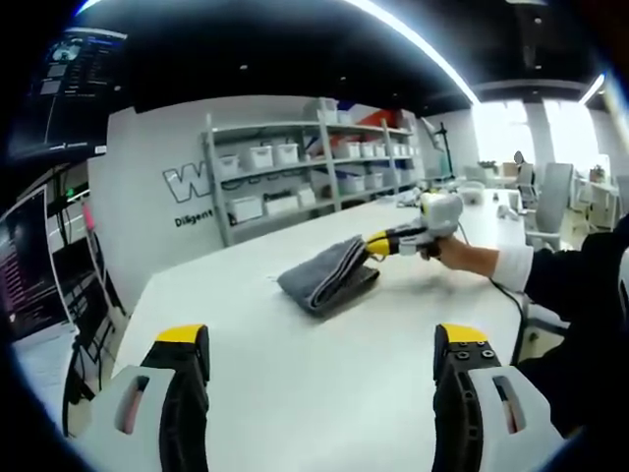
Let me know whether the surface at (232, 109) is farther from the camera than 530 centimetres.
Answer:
No.
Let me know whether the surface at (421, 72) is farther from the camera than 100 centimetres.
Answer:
Yes.
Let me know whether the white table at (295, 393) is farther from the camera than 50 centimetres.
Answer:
No.
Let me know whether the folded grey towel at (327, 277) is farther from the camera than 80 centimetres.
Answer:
No.
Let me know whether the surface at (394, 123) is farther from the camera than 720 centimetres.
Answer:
No.
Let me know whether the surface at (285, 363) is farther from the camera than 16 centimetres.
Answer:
Yes.
